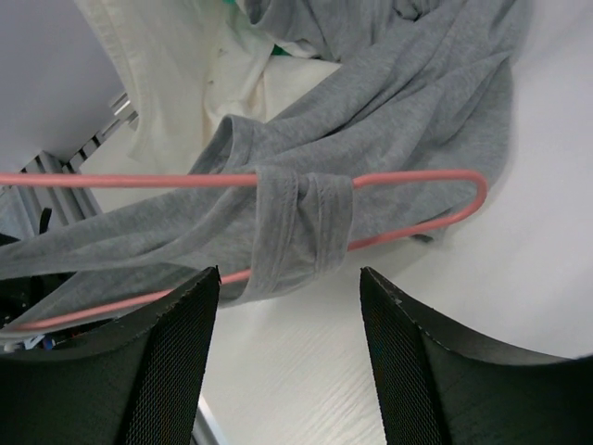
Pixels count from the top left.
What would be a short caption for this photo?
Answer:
Grey fabric draped on a hanger
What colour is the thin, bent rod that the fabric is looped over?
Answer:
Pinkish red
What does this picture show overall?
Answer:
A dark two-fingered gripper is near a piece of fabric looped over a thin hanger-like frame, with a pale surface beneath and more fabric behind.
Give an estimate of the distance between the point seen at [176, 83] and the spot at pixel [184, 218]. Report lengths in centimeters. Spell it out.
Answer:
seventeen centimetres
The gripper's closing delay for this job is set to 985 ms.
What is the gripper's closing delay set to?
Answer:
985 ms
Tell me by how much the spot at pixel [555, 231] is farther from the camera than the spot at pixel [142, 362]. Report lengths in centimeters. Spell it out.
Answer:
twenty-one centimetres
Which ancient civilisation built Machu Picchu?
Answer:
The Inca civilisation built Machu Picchu.
